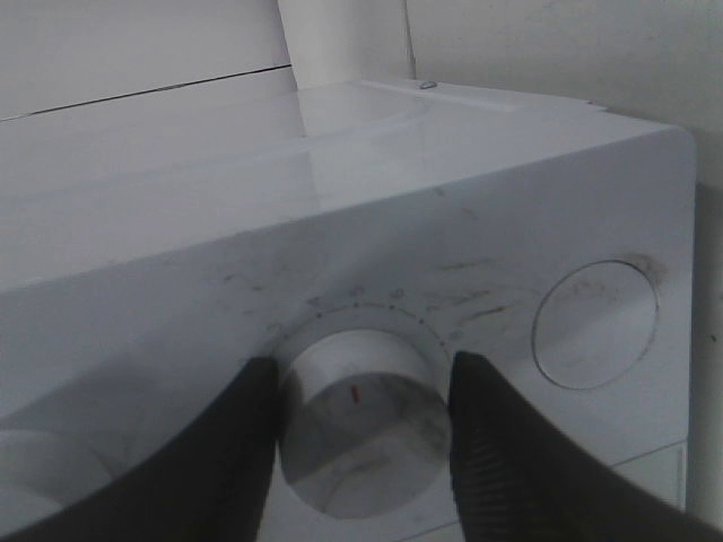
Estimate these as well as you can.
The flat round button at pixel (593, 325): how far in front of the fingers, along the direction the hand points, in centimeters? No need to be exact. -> 3 centimeters
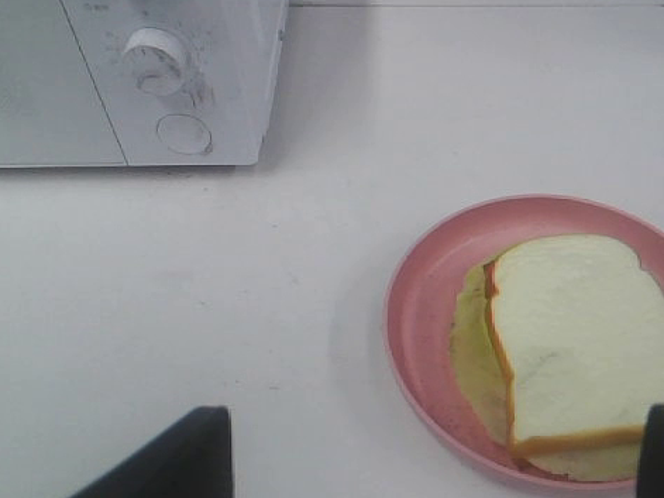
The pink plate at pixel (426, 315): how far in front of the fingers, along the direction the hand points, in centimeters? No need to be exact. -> 30 centimeters
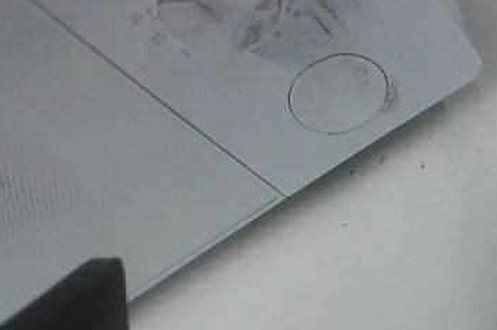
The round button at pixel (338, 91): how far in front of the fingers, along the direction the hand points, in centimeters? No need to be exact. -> 13 centimeters
